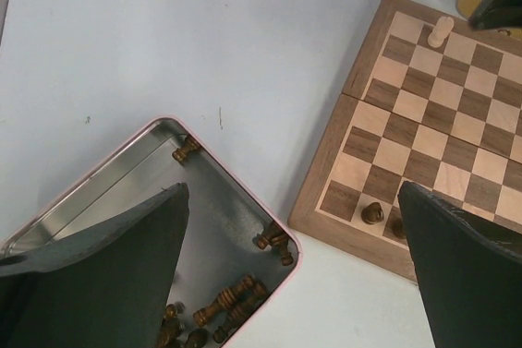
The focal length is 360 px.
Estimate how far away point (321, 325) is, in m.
0.319
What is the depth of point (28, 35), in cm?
40.4
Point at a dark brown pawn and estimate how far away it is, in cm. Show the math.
Pixel: (226, 299)
Edges: (197, 323), (253, 278)
Apparent span = √((253 - 197)² + (323 - 278)²) = 72 px
Physical span ≈ 5.8 cm
Distance from the camera = focal length · physical span / apparent span = 360 · 5.8 / 72 = 29.0 cm
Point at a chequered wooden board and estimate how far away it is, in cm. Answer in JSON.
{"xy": [467, 119], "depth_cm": 36.0}
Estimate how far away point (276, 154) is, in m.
0.368
